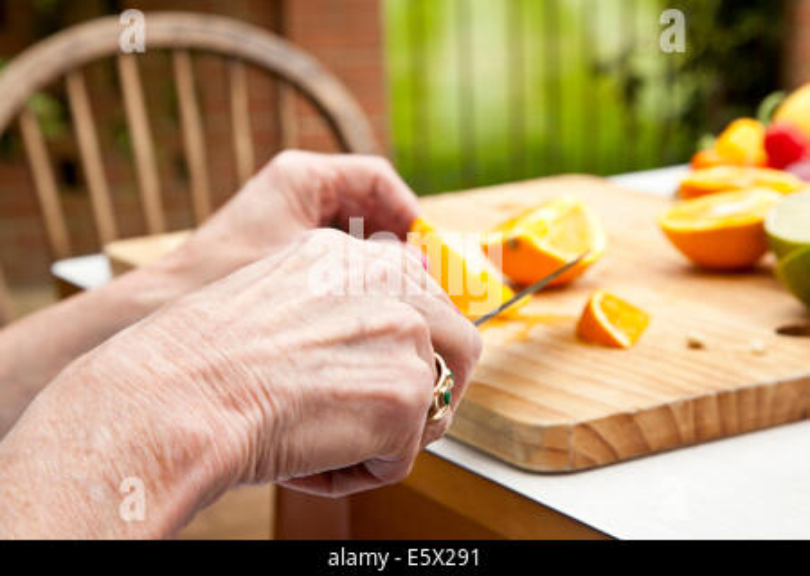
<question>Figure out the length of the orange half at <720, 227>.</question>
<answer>about 66 millimeters</answer>
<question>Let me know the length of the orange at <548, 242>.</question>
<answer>about 62 millimeters</answer>
